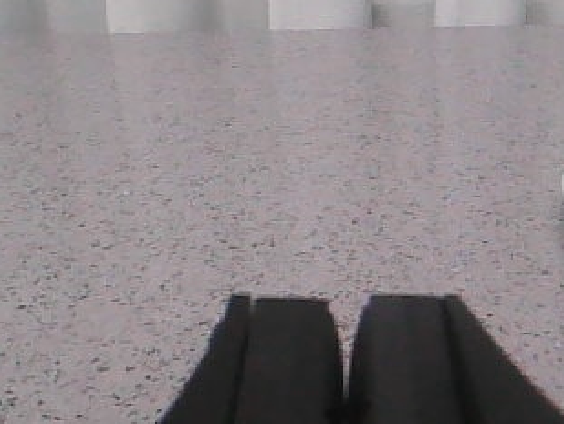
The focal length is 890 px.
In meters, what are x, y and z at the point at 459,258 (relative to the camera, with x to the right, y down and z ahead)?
(0.068, 0.018, 0.343)

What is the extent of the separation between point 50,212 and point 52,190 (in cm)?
2.7

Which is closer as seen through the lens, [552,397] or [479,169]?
[552,397]

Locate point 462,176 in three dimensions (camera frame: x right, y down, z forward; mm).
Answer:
(85, -17, 417)

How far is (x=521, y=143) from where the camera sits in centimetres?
44.8

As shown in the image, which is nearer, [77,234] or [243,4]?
[77,234]

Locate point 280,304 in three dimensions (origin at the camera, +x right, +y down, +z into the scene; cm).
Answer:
(0.0, 1.1, 11.3)

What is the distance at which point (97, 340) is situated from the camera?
31.2cm

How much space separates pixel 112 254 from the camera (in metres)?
0.37

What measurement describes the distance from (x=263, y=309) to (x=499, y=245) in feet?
0.83

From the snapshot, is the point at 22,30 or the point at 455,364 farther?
the point at 22,30

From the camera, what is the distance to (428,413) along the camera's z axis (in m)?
0.09

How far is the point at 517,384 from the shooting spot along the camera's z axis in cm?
9.0

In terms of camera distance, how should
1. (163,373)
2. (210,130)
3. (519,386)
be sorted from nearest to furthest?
(519,386) → (163,373) → (210,130)

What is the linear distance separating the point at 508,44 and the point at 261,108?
0.21 meters

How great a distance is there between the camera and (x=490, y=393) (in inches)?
3.48

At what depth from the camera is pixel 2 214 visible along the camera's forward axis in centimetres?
41.3

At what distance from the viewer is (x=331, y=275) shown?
339 millimetres

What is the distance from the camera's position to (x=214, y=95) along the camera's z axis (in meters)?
0.56

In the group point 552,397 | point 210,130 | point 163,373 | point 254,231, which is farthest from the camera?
point 210,130

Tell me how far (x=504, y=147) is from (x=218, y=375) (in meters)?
0.37

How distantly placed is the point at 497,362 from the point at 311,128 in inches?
15.84

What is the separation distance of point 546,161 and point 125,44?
382mm
